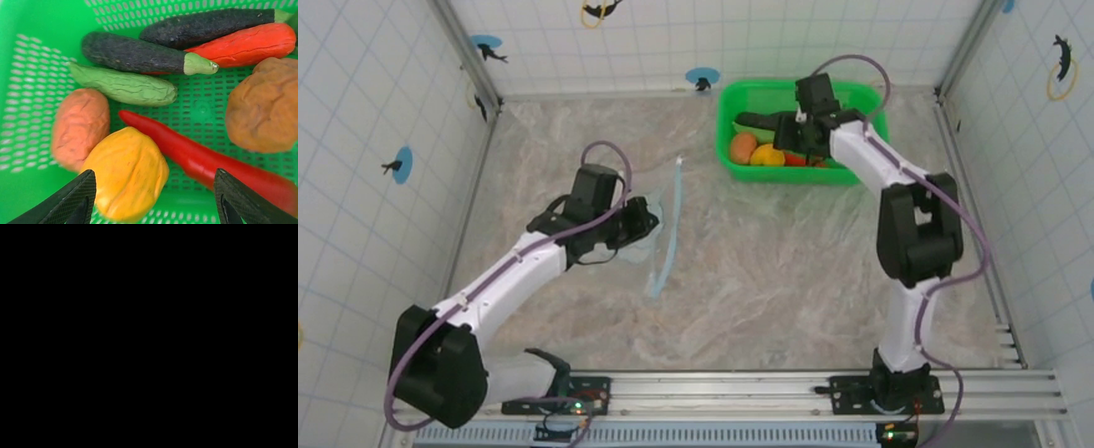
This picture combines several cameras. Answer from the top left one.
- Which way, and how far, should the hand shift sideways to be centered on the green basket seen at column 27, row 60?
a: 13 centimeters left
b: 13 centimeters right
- a
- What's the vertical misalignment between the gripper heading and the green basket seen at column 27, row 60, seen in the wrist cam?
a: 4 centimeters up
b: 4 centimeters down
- a
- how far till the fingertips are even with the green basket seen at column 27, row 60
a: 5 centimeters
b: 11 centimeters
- b
